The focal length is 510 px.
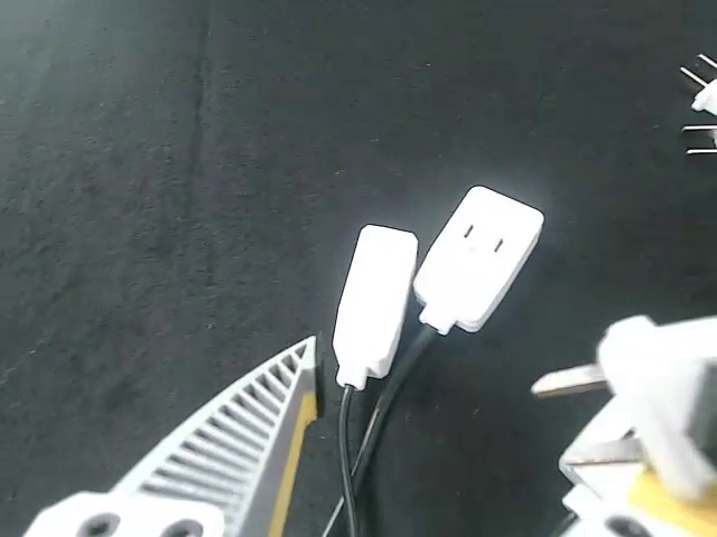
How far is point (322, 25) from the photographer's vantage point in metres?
0.303

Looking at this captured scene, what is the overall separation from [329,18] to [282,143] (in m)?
0.099

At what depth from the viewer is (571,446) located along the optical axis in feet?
0.552

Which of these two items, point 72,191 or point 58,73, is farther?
point 58,73

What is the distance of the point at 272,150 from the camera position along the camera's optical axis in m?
0.258

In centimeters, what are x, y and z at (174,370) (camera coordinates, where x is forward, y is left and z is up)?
(20.4, 6.9, -4.3)

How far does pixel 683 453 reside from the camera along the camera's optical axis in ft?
0.255

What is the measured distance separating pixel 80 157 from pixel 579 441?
0.886ft

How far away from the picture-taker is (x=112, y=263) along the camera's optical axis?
23.6cm

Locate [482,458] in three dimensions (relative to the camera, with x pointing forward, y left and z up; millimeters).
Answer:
(171, -45, -66)

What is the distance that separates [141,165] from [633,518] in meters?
0.258

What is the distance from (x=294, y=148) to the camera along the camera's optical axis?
256 millimetres

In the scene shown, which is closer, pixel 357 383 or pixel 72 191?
pixel 357 383

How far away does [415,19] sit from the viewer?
29.3 centimetres

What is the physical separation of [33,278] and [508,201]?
0.214m

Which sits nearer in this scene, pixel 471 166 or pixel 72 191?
pixel 471 166

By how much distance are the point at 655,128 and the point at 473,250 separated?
0.116 meters

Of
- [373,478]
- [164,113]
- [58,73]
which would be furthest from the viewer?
[58,73]

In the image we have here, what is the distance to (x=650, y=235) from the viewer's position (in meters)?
0.204

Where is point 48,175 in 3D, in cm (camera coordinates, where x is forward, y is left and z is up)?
(27.2, 15.8, 4.6)

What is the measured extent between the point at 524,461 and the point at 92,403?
163 mm

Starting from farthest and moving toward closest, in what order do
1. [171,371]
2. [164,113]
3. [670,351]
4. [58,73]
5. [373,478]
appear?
[58,73] > [164,113] > [171,371] > [373,478] > [670,351]

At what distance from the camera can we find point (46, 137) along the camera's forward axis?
0.288m
